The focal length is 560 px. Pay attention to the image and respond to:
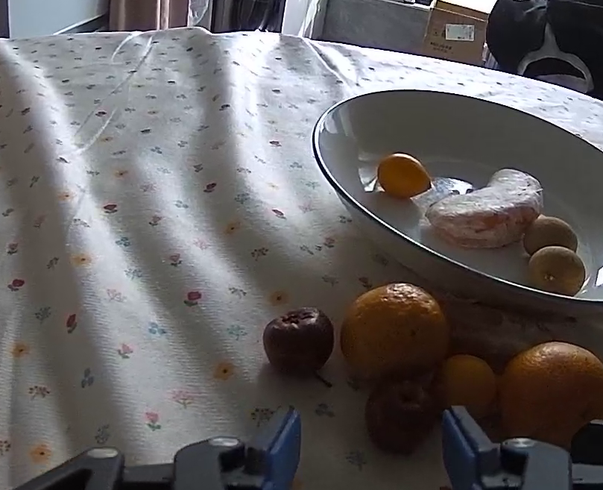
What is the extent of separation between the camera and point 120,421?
6.62 inches

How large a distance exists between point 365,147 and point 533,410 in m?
0.186

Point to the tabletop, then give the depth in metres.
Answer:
(8, 237), 0.244 metres

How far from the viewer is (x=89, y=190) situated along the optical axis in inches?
11.09

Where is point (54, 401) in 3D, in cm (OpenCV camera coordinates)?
(-9.0, 5.3, 17.8)

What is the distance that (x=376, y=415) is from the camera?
0.179 m

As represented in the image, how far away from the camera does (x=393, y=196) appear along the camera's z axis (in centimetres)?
29.9

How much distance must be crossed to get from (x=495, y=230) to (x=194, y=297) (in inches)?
5.84

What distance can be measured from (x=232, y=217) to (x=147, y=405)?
0.118 metres

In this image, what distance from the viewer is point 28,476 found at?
153 millimetres

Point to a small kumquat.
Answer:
(468, 382)

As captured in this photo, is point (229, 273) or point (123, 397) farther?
point (229, 273)

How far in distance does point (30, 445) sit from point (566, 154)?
34.2cm

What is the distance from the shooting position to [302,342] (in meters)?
0.192

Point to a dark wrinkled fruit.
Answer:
[401,414]

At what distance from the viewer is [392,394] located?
0.595ft

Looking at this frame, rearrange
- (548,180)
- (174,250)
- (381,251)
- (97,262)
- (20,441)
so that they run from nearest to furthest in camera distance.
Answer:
(20,441)
(97,262)
(174,250)
(381,251)
(548,180)

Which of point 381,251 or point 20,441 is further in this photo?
point 381,251

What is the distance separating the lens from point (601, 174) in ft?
1.043

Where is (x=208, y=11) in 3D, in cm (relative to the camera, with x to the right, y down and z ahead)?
(-29.6, -70.5, 156.3)
